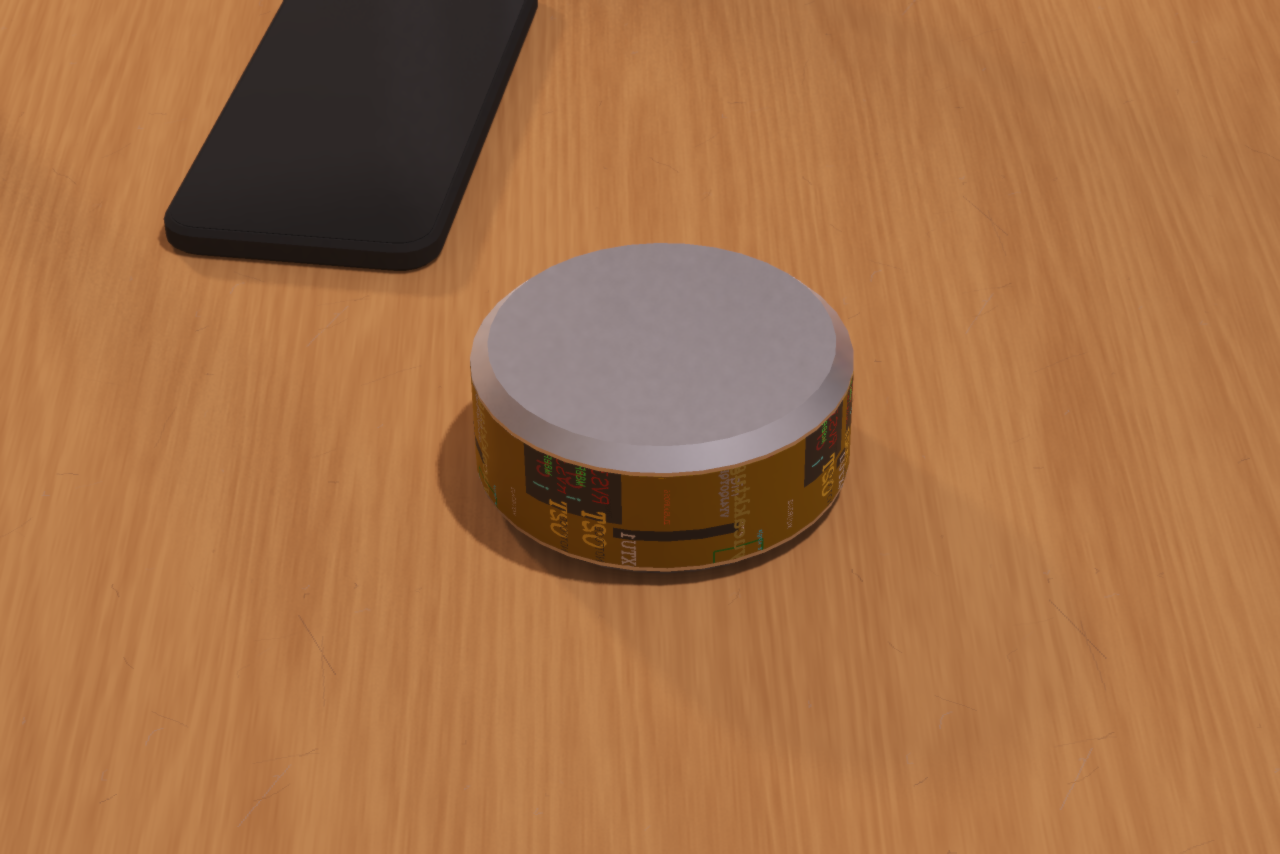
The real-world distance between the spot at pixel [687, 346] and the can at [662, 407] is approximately 2.3 cm.
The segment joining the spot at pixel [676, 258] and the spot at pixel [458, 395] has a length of 6.3 cm.
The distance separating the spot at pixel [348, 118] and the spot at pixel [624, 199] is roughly 8.0 cm.
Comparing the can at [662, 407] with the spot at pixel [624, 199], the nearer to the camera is the can at [662, 407].
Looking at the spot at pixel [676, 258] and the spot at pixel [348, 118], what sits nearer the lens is the spot at pixel [676, 258].
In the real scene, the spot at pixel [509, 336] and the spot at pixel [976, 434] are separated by 11.2 cm, point to point.
